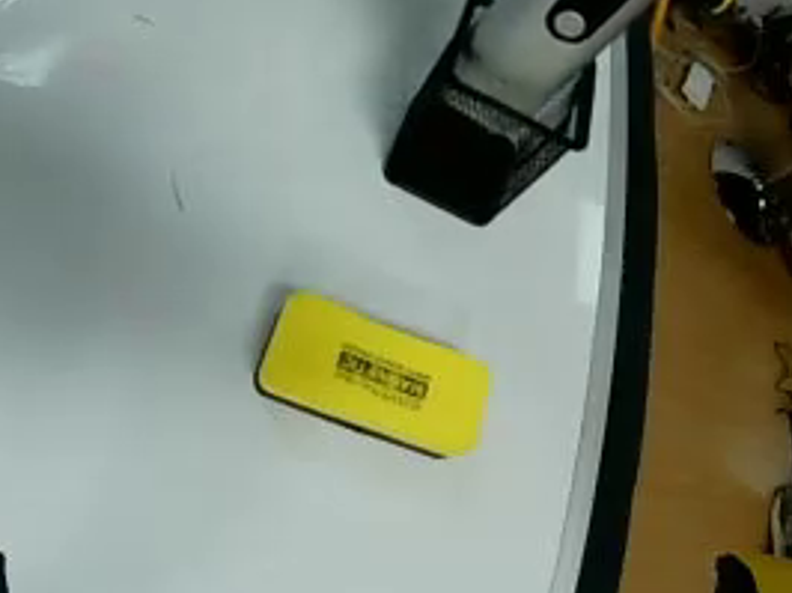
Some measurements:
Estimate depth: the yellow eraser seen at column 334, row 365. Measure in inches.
~11.5 inches.
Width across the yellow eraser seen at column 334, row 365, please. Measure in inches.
~2.0 inches.
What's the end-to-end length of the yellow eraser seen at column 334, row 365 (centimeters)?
~10.9 centimeters.
